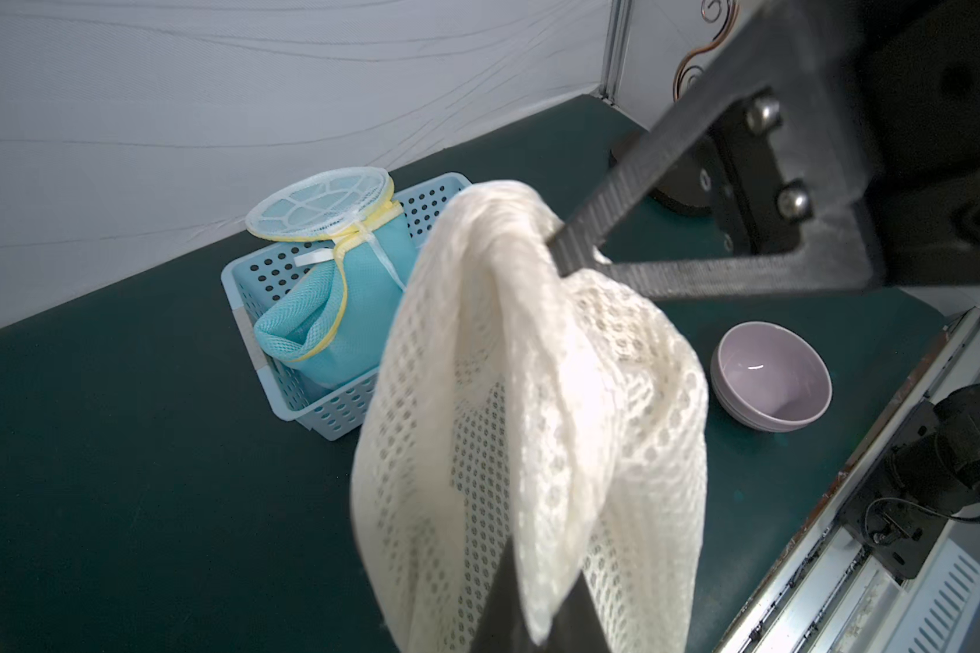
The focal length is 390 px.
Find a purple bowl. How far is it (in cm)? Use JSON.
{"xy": [770, 374], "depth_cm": 44.3}
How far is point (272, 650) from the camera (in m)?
0.32
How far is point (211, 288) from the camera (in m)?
0.51
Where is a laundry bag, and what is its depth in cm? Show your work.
Pixel: (533, 432)
Edges: (525, 625), (534, 191)
Apparent span = sqrt((534 - 525)**2 + (625 - 191)**2) = 434 px
Actual span ~ 9.3 cm
Depth = focal length * actual span / apparent span = 390 * 9.3 / 434 = 8.4 cm
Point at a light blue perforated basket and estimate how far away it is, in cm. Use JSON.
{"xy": [257, 277], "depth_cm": 44.3}
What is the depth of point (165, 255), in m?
0.54
